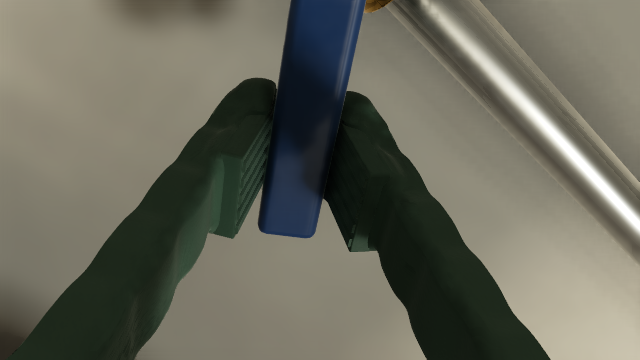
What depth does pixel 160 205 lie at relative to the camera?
0.383 feet

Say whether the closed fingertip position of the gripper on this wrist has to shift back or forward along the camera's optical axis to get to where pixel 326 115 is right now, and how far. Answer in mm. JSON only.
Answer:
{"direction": "back", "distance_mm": 25}

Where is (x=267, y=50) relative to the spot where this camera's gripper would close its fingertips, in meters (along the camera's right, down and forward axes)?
(-0.014, -0.038, 0.054)

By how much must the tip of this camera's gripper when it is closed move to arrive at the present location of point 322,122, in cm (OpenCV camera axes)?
(0.7, -0.1, -2.4)

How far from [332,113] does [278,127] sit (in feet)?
0.049

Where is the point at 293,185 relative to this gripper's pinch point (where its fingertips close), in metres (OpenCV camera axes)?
(-0.001, 0.016, -0.014)

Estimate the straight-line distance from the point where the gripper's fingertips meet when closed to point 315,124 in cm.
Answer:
2.5

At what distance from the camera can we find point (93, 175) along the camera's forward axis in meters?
0.259

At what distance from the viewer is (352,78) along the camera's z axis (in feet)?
0.779

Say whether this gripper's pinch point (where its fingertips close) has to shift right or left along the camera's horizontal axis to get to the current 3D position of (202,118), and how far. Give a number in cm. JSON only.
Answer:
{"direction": "left", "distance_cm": 4.4}

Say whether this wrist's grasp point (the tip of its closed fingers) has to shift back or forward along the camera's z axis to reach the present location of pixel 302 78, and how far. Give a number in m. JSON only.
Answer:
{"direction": "back", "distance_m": 0.031}

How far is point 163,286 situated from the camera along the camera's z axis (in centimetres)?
11.0

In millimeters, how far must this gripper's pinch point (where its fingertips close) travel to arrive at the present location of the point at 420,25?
50

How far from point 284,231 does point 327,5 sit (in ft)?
0.225

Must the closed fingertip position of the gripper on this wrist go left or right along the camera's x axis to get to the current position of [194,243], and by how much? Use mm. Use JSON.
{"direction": "left", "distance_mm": 21}

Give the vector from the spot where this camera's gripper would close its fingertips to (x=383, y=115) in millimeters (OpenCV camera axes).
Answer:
(34, -13, 71)

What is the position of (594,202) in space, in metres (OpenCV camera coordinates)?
(0.103, 0.008, 0.215)

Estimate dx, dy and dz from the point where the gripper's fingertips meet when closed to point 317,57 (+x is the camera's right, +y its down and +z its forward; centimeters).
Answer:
(0.6, -1.6, -3.4)

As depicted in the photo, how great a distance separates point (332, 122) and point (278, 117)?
0.047 ft

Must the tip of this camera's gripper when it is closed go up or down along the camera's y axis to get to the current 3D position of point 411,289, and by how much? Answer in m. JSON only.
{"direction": "down", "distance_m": 0.039}
